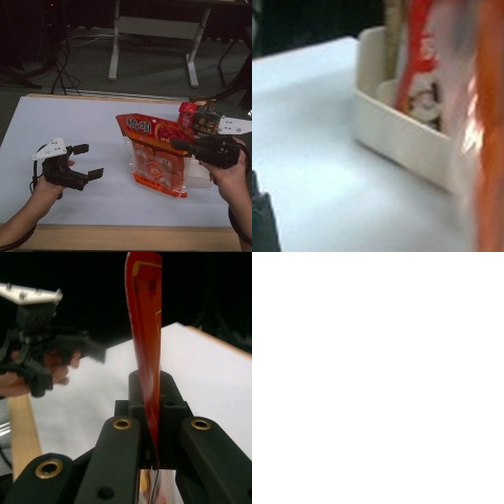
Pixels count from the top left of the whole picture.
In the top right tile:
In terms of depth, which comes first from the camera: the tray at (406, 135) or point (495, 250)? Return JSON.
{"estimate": "point (495, 250)"}
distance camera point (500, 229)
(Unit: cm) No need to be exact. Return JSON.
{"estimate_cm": 21}
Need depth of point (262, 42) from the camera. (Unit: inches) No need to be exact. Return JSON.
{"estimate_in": 66}
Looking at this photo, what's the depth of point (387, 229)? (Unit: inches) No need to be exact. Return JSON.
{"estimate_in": 14}
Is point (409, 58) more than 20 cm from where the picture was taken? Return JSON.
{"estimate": true}
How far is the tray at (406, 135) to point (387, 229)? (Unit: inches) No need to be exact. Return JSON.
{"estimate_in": 3}
